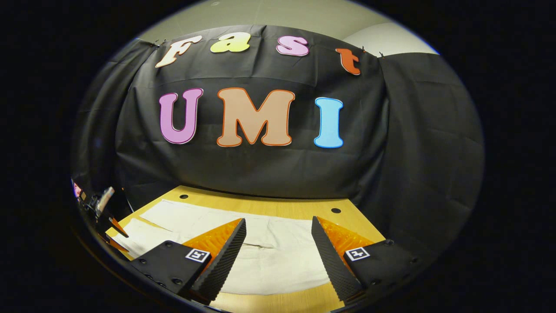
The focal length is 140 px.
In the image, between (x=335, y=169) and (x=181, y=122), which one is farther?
(x=335, y=169)

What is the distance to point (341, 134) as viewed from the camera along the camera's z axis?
655 mm

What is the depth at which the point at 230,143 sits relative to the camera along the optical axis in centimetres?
57.4

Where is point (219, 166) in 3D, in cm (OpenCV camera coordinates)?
(-27.6, 3.5, 60.5)

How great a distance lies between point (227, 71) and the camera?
0.490 meters

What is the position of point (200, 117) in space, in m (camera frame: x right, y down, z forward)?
(-0.342, -0.211, 0.510)

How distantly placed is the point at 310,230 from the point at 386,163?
2.093 feet

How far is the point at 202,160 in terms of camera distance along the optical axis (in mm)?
577

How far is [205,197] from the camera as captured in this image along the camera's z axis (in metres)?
0.615

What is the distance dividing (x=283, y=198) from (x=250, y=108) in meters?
0.535

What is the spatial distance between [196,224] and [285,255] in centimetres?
34.6

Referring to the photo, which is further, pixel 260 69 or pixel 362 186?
pixel 362 186

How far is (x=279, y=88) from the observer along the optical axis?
0.551 metres

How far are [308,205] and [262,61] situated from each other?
2.795ft

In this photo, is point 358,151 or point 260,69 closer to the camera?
point 260,69

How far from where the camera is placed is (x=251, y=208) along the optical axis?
0.596m

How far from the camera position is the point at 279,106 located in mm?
569

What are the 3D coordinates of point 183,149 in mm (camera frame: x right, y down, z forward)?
(-439, -54, 538)

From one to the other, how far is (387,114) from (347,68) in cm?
40.2

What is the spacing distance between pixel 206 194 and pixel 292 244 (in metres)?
0.519

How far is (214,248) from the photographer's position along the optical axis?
0.079 m
